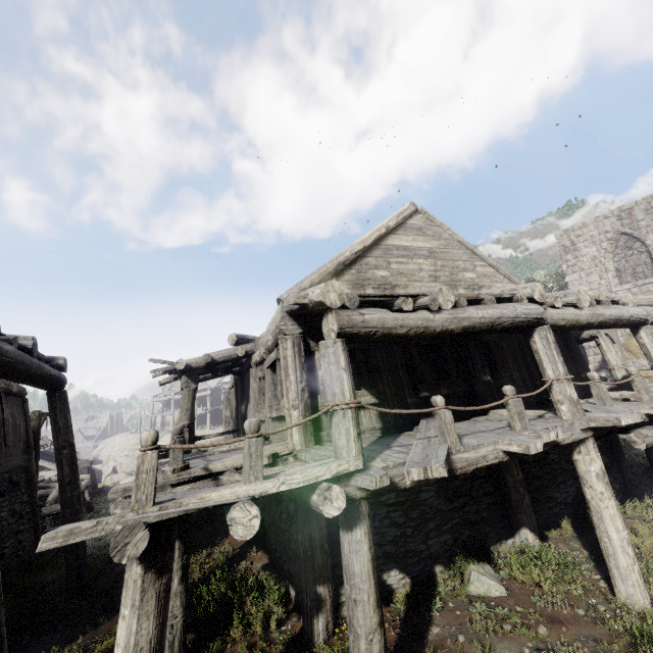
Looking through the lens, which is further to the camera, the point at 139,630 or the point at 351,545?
the point at 351,545

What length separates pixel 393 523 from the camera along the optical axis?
6340mm

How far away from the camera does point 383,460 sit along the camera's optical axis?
4.57 meters

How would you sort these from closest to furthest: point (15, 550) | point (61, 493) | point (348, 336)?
1. point (348, 336)
2. point (61, 493)
3. point (15, 550)

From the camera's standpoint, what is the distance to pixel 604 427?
5.88 metres

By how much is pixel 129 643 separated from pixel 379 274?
775cm

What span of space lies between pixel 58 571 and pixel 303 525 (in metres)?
10.0

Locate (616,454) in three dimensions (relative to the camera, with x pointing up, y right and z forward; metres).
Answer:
(-3.65, 8.28, 9.31)

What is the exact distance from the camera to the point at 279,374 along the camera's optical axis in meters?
7.17

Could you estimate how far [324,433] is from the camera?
644cm

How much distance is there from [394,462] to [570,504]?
7128 millimetres

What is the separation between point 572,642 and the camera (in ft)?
15.4

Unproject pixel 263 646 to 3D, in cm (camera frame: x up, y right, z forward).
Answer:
(-506, -99, 516)

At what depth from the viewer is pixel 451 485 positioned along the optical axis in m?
7.04

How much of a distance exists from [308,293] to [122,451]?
51230 millimetres

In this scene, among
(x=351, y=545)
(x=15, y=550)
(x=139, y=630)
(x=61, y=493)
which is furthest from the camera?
(x=15, y=550)

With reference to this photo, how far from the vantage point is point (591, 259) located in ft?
62.4

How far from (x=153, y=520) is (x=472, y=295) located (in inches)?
240

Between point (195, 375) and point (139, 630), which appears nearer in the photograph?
point (139, 630)

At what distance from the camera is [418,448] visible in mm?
4664

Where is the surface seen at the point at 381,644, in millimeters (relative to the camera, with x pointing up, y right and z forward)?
(-3569, 613, 3666)

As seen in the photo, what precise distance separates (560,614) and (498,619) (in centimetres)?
98

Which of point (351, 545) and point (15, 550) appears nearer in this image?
point (351, 545)
